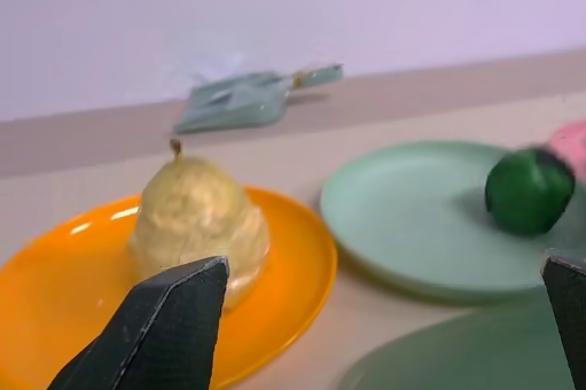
Question: To approach the green ball from the side away from the yellow pear, do I come in from the right or left, in the camera view?
Answer: right

Question: Starting at the green ball in the picture, which horizontal direction leads toward the yellow pear, left or right?
Answer: left

